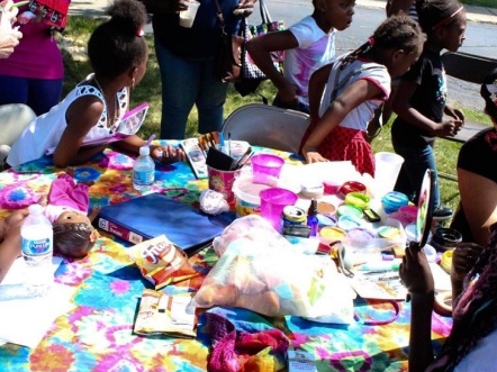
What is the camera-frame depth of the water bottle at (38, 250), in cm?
204.9
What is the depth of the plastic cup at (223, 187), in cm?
272.8
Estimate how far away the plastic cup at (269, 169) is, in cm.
285.4
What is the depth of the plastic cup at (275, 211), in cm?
252.3
